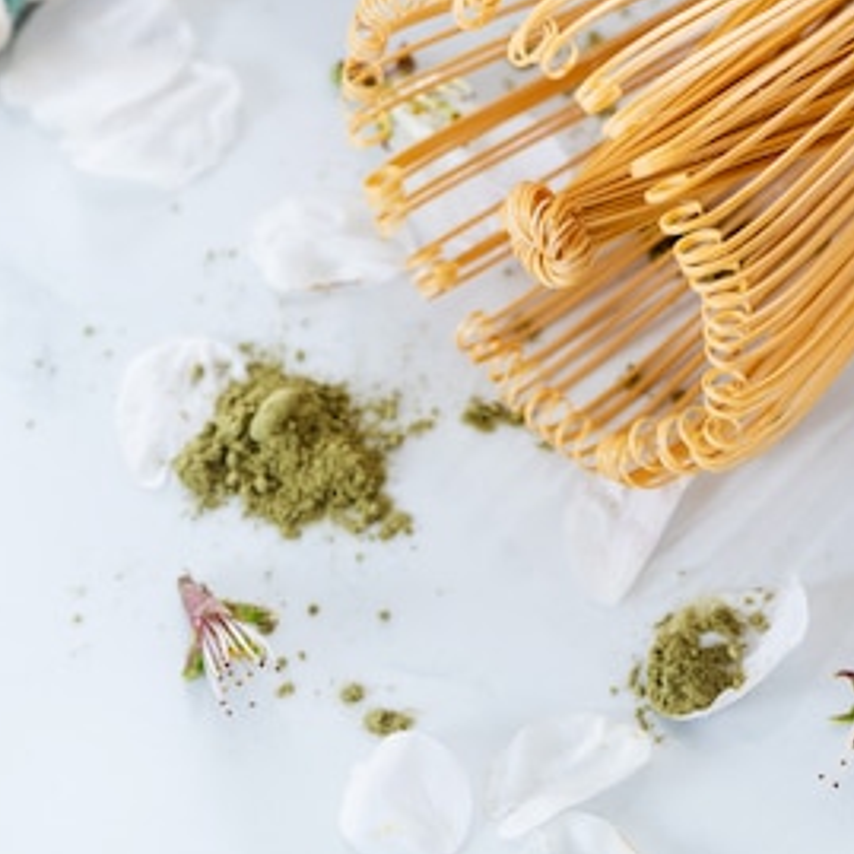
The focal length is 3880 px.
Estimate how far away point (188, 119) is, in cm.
38.2
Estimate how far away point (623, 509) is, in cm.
36.3
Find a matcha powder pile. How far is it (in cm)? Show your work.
Pixel: (296, 455)
Endpoints: (198, 433), (385, 471)
Size in pixels = √((385 - 198)² + (471 - 433)²) = 191 px
Actual size ≈ 1.8 cm
Distance from the camera = focal length × actual size / size in pixels = 3880 × 1.8 / 191 = 36.6 cm
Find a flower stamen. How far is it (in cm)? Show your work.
Pixel: (223, 639)
Endpoints: (185, 573), (239, 687)
Size in pixels = √((239 - 185)² + (687 - 573)²) = 126 px
Actual size ≈ 1.2 cm
Distance from the camera = focal length × actual size / size in pixels = 3880 × 1.2 / 126 = 37.0 cm
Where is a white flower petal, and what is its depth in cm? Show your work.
Pixel: (96, 52)
Endpoints: (4, 100), (179, 11)
Size in pixels = √((179 - 4)² + (100 - 11)²) = 196 px
Actual size ≈ 1.9 cm
Distance from the camera = focal length × actual size / size in pixels = 3880 × 1.9 / 196 = 37.6 cm
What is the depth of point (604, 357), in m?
0.364
